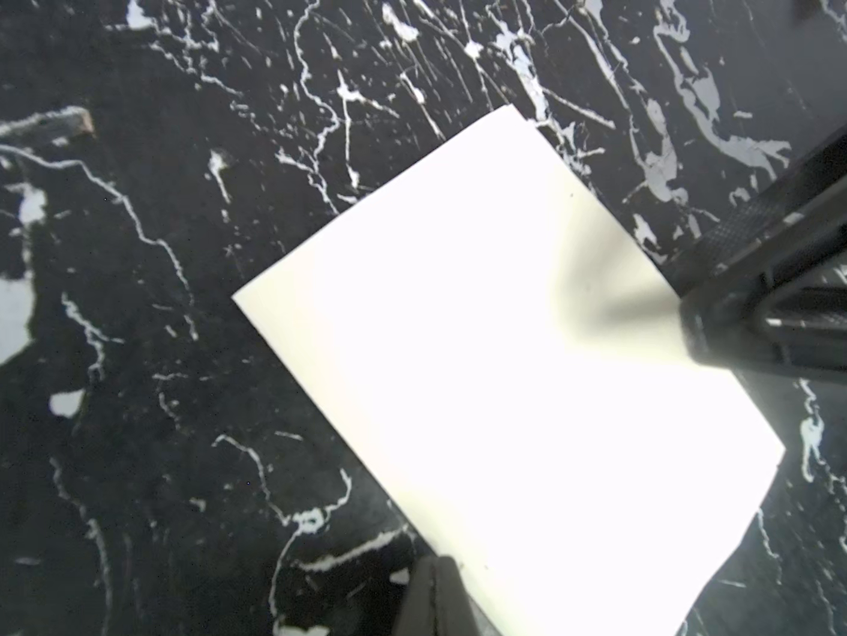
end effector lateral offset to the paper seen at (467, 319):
right 0.8 cm
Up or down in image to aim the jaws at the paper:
up
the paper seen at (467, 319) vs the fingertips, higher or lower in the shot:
higher
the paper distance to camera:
11.4 cm
